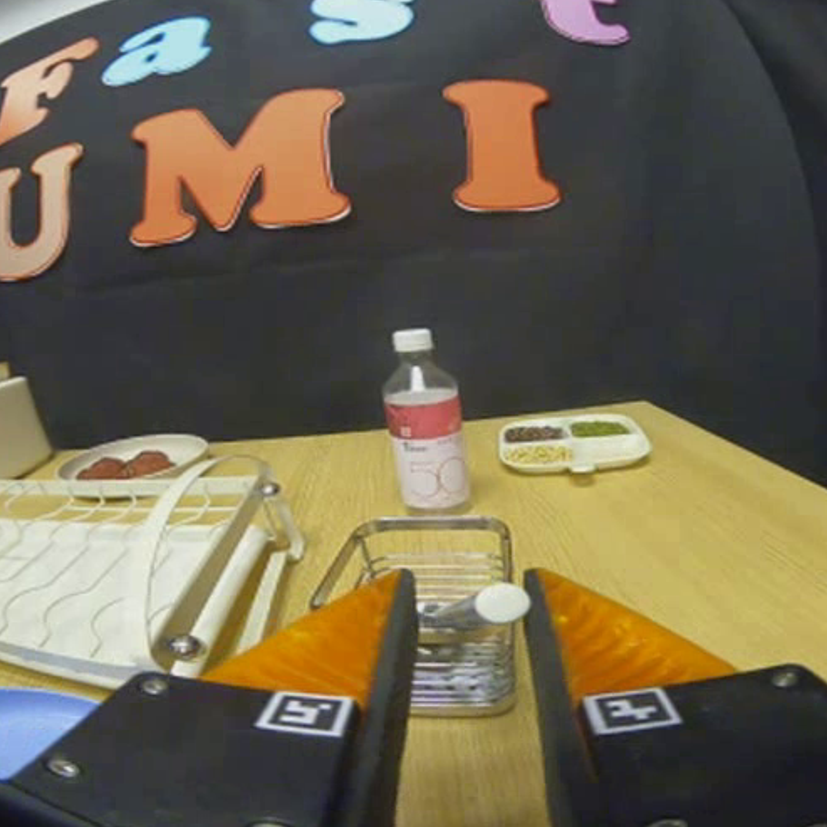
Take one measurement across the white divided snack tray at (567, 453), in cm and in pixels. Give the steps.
Physical size ≈ 17.8 cm
Edge pixels: (499, 443), (650, 443)
Apparent size = 650 − 499 = 151 px
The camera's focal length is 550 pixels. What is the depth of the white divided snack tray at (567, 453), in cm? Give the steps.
Depth = focal length × physical size / apparent size = 550 × 17.8 / 151 = 64.8 cm
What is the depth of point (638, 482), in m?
0.531
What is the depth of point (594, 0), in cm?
67.5
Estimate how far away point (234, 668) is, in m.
0.091
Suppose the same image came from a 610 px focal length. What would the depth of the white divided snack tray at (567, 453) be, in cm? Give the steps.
Depth = focal length × physical size / apparent size = 610 × 17.8 / 151 = 71.9 cm
